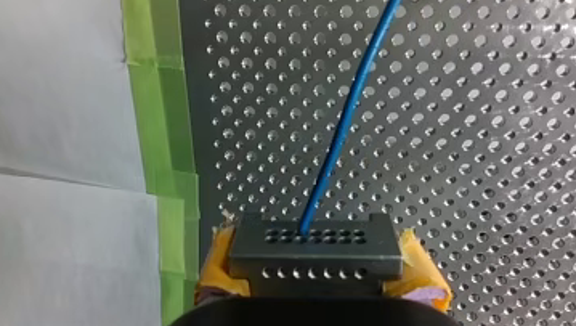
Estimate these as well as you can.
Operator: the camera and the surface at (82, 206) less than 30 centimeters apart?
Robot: No
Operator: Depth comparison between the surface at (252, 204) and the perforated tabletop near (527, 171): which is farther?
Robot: That's the surface at (252, 204).
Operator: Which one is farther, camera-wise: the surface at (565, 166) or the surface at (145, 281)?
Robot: The surface at (145, 281) is the farther one.
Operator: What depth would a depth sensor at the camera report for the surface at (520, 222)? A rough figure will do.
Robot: It's 39 centimeters away.
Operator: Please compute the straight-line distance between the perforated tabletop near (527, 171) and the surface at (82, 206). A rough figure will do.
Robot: 41 centimeters
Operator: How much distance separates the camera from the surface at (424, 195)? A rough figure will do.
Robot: I'd estimate 40 centimeters.
